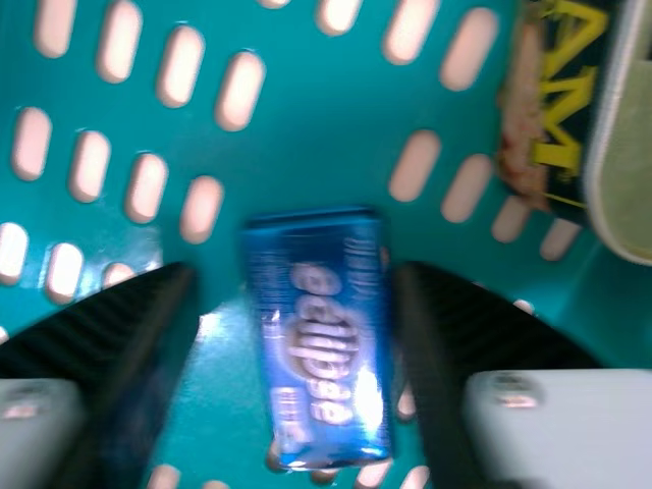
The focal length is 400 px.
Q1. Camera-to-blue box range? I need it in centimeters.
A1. 12.0

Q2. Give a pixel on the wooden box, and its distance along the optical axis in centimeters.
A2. Wooden box not found.

